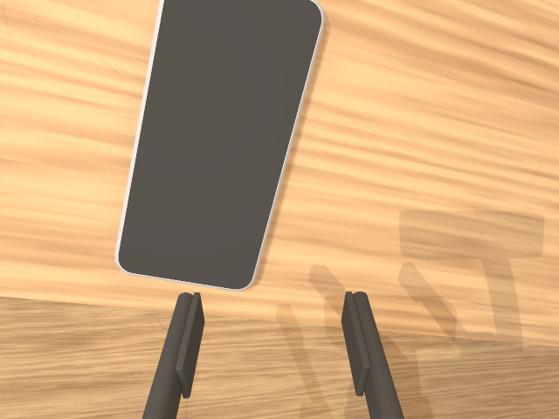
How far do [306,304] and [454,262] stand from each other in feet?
0.318

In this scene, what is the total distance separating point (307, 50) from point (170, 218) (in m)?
0.103

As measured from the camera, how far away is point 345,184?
0.629 ft

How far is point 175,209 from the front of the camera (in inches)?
6.70

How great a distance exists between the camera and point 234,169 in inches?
6.71

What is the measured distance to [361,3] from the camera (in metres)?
0.169

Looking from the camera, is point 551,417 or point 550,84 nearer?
point 550,84

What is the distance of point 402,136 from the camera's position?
19.1 cm

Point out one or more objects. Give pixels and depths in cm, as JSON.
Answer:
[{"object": "phone", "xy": [215, 137], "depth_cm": 16.5}]

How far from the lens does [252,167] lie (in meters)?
0.172

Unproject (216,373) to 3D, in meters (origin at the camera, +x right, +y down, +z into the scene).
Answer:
(-0.038, 0.098, 0.210)

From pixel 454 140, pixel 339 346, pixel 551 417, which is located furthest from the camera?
pixel 551 417

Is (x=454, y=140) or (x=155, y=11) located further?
(x=454, y=140)

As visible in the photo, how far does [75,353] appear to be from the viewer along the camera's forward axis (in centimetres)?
19.1

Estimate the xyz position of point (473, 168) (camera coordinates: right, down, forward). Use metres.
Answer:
(0.113, -0.024, 0.204)

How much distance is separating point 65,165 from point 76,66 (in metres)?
0.045

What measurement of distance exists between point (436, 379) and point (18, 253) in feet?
0.871

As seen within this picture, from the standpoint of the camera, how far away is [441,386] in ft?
0.808
